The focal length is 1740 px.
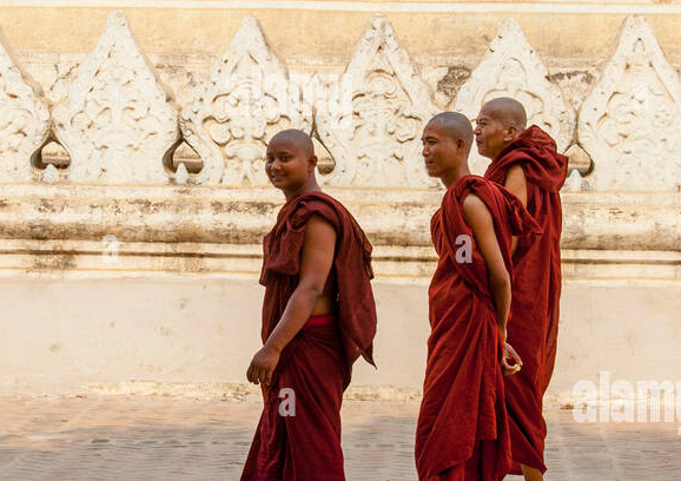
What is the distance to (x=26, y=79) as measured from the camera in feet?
33.8

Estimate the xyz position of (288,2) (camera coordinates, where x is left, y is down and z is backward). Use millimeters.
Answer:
(346, -1567, -11422)

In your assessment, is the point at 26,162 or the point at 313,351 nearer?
the point at 313,351

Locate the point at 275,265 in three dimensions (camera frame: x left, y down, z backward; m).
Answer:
(0.23, 0.09, -6.12)

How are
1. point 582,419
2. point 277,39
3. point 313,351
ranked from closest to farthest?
1. point 313,351
2. point 582,419
3. point 277,39

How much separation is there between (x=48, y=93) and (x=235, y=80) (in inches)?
58.3

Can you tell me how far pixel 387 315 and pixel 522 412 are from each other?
319 centimetres

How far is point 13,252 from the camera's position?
1022 centimetres

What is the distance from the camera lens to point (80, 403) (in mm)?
9786

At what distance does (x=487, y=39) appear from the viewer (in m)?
11.4

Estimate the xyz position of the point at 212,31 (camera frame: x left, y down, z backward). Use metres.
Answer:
(0.84, -1.37, -11.35)

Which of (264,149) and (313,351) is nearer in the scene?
(313,351)

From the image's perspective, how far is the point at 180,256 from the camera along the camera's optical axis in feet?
33.4

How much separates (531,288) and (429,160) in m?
0.84

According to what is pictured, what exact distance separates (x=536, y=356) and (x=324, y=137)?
11.7 ft

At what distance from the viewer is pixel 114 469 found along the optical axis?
780 cm

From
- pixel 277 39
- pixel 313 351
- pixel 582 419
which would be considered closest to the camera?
pixel 313 351

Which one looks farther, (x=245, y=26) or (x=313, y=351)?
(x=245, y=26)

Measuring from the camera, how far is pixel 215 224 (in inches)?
398

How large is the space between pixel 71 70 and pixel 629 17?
3552 millimetres

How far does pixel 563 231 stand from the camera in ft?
33.5

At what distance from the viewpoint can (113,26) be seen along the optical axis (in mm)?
10326

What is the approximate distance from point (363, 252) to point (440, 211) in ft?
1.46
